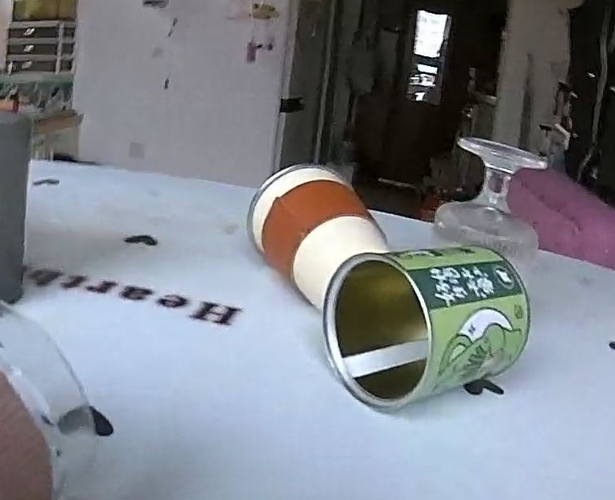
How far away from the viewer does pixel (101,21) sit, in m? 2.711 metres
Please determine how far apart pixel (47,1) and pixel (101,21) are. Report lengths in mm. 299 millimetres
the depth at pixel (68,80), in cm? 276.7 centimetres
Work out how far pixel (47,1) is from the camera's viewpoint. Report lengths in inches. 102.8 inches
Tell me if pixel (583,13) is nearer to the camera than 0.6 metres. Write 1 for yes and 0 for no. 0
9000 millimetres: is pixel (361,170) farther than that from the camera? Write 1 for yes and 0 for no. 0
